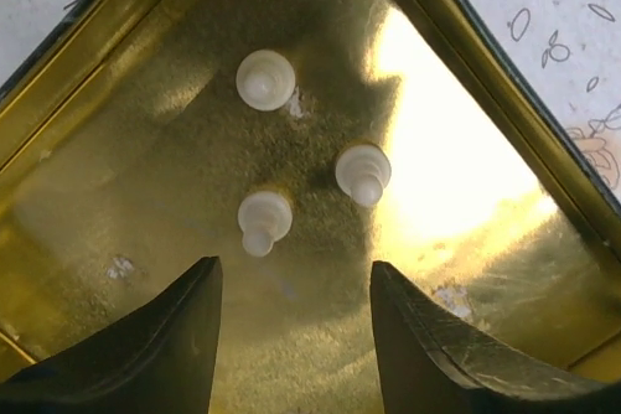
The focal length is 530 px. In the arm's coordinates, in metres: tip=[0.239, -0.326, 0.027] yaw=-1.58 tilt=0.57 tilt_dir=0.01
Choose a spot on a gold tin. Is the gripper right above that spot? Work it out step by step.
Gold tin: pixel (63, 223)
Going straight down, the gripper lands at: (300, 247)
Offset right in the picture ≈ -0.075 m
Offset up in the picture ≈ 0.006 m
Picture right, in the arm's axes = (cos(yaw), sin(yaw)) = (cos(-1.58), sin(-1.58)) = (-0.009, -1.000)
Picture up, in the arm's axes = (-sin(yaw), cos(yaw)) = (1.000, -0.009)
Move = offset right × picture right + offset up × picture up = -0.075 × (-0.009, -1.000) + 0.006 × (1.000, -0.009) = (0.007, 0.075) m
Target = tip + move = (0.239, -0.326) + (0.007, 0.075) = (0.246, -0.251) m
Length of the move = √(0.007² + 0.075²) = 0.075 m
Lined up (within 0.02 m)? 0.075 ≥ 0.02, so no
